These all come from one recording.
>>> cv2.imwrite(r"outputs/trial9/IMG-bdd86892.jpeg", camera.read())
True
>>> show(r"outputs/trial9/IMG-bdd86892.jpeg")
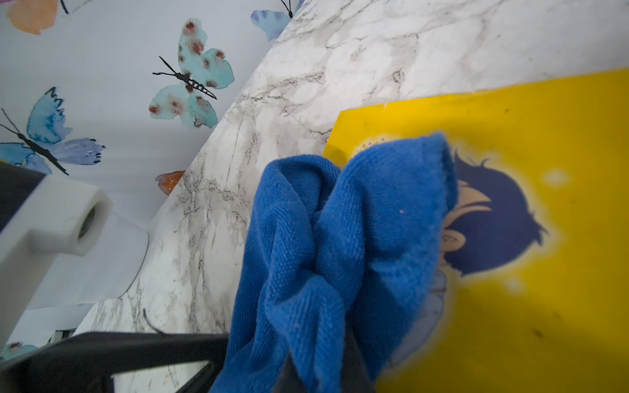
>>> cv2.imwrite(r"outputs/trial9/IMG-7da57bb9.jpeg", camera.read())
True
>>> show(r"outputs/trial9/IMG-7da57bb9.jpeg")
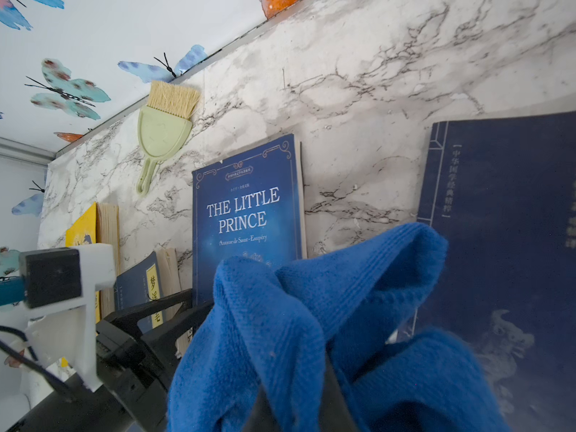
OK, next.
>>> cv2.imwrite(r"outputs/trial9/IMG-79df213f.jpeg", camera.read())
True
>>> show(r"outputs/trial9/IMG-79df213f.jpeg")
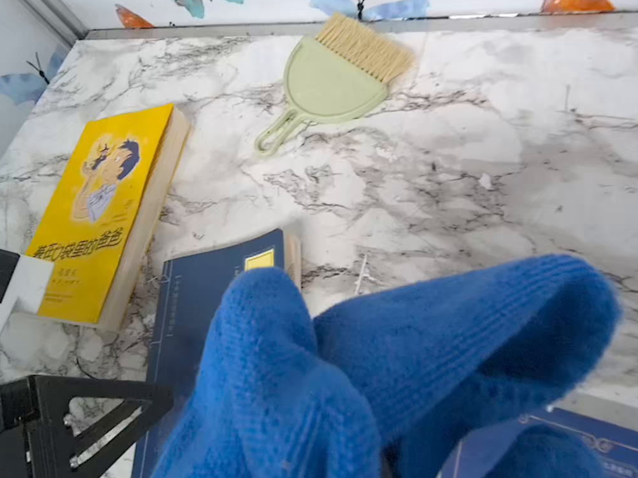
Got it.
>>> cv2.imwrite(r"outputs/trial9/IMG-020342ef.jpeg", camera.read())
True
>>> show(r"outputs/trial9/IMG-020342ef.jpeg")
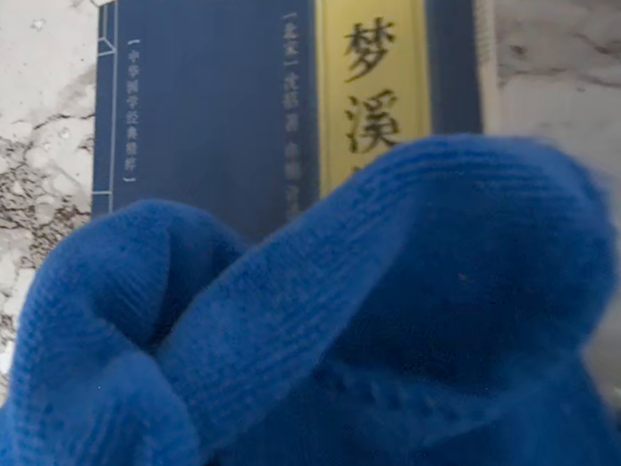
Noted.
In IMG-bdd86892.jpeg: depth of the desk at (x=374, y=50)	19.4cm
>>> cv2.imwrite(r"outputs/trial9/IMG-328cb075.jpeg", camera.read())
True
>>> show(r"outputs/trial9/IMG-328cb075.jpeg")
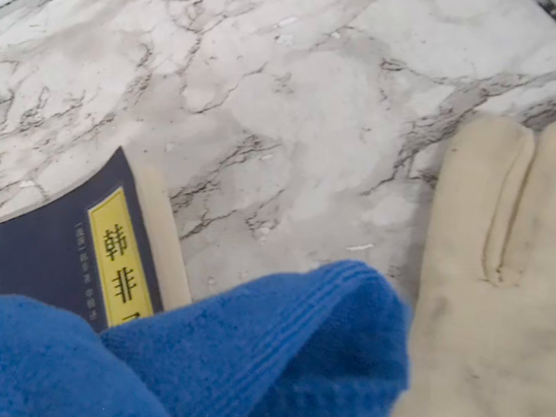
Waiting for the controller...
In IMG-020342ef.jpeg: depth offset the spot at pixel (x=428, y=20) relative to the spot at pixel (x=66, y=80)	-5.0cm
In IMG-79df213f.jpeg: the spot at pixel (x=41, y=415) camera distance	22.8cm
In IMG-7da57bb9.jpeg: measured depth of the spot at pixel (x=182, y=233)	31.4cm
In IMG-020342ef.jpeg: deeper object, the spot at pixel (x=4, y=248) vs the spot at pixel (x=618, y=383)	the spot at pixel (x=4, y=248)
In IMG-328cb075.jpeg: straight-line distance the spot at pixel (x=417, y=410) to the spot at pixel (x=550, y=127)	14.5cm
